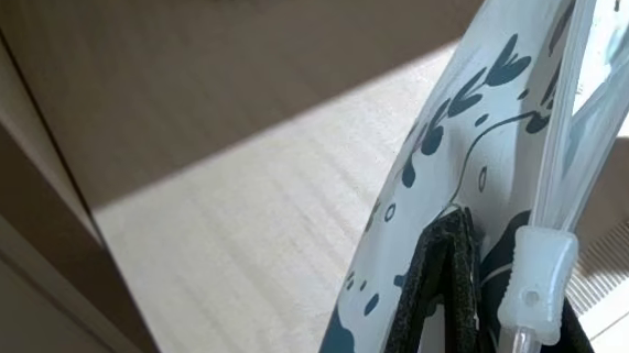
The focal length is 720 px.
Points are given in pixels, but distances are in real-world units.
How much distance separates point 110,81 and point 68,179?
0.05 meters

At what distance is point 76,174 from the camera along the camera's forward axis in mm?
289

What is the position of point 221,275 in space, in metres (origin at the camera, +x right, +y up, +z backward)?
(-0.032, -0.036, -0.263)

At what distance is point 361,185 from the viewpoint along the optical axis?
27.8 centimetres

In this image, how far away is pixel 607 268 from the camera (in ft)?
0.84

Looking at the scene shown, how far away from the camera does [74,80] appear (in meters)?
0.31

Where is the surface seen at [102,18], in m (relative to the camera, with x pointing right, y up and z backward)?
(-0.087, 0.065, -0.326)

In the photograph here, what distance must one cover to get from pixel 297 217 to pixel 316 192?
0.01 metres

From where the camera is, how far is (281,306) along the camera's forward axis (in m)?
0.26

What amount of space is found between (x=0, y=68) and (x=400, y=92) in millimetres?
145

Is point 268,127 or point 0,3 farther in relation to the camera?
point 0,3

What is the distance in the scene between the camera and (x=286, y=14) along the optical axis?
32.2 cm

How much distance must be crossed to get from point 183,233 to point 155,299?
0.088ft

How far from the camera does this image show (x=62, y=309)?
70.6cm

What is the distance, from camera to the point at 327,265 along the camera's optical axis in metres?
0.26

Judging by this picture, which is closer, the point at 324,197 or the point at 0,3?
the point at 324,197

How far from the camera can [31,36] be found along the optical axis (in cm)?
32.3

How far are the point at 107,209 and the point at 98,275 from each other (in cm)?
2.6

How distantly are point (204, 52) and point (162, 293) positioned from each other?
107mm

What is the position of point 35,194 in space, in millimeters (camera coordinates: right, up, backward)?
(-83, -6, -231)
